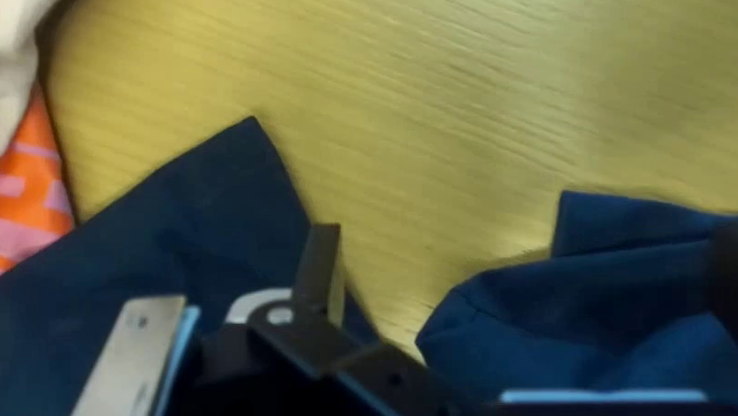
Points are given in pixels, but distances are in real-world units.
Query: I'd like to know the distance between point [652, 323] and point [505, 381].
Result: 6 cm
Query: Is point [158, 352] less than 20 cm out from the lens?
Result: Yes
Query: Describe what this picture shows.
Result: A robot gripper is over dark blue fabric on a yellowish wooden surface, with some orange-and-pink and whitish material at the left edge.
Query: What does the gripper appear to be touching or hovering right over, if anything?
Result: Dark blue fabric
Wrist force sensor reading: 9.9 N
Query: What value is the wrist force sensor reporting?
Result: 9.9 N
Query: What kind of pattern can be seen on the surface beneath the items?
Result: It has a streaky wood-grain pattern.
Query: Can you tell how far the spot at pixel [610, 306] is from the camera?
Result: 23 cm
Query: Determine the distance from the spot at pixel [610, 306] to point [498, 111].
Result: 8 cm
